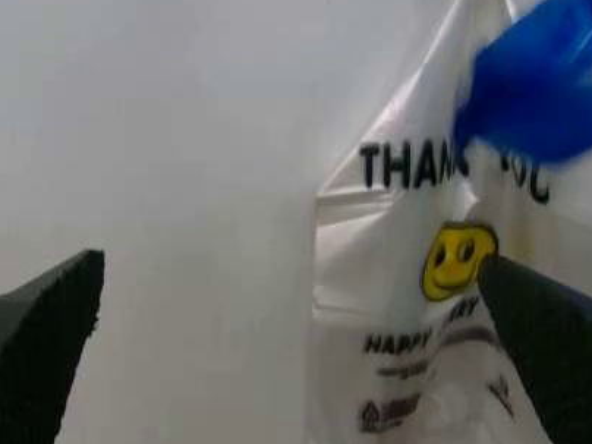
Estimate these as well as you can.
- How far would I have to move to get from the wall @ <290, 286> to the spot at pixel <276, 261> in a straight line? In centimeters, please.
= 2.7
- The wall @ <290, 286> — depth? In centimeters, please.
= 51.3
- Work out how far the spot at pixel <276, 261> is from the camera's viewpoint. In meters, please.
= 0.506
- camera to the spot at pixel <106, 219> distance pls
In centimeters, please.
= 47.0
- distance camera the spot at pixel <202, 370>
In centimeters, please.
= 51.7
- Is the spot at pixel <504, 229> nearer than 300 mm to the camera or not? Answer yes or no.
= no
